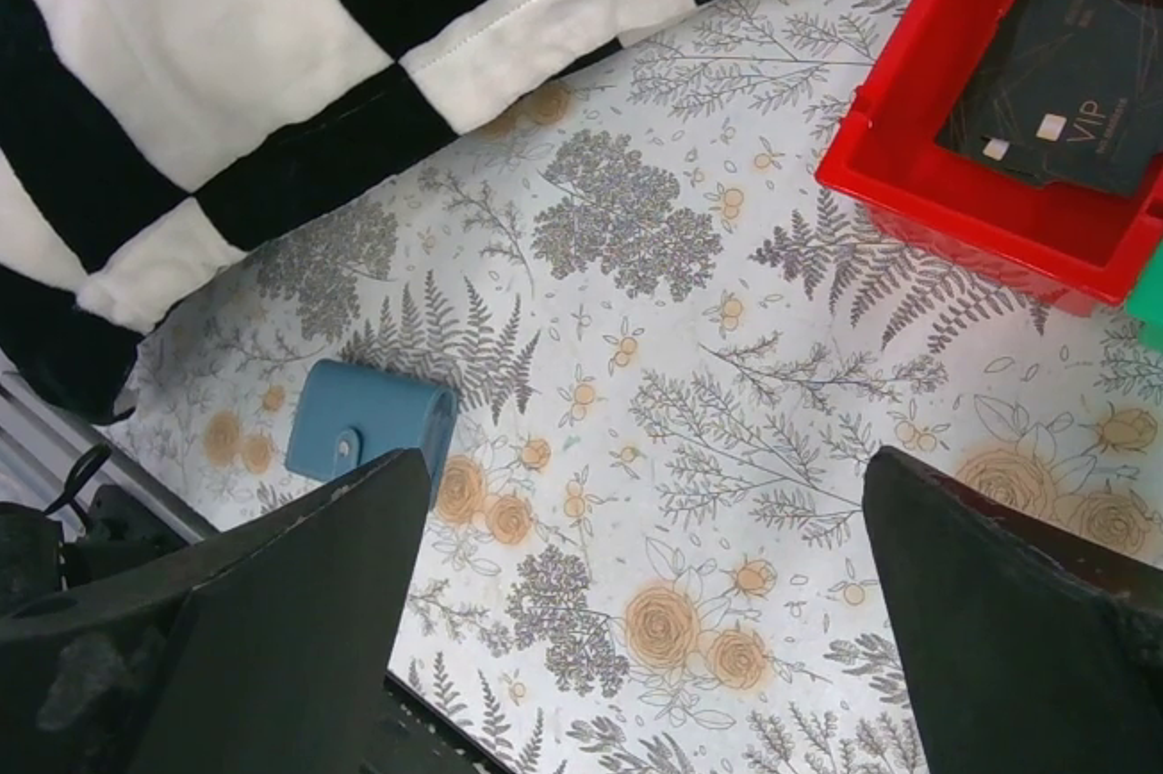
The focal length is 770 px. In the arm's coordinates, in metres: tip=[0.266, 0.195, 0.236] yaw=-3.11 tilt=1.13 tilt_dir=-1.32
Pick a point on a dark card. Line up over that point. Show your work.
Dark card: pixel (1062, 116)
Spot straight below the gripper: (866, 499)
Error right in the image ~ 0.097 m
Error up in the image ~ 0.159 m
Image right, in the arm's axes = (cos(yaw), sin(yaw)) = (cos(-3.11), sin(-3.11)) = (-1.000, -0.032)
Image up, in the arm's axes = (-sin(yaw), cos(yaw)) = (0.032, -1.000)
Move = error right * image right + error up * image up = 0.097 * (-1.000, -0.032) + 0.159 * (0.032, -1.000) = (-0.092, -0.162) m
Target = tip + move = (0.266, 0.195) + (-0.092, -0.162) = (0.174, 0.033) m
Length of the move = sqrt((-0.092)**2 + (-0.162)**2) = 0.186 m
Already lined up (within 0.02 m)? 0.186 >= 0.02, so no
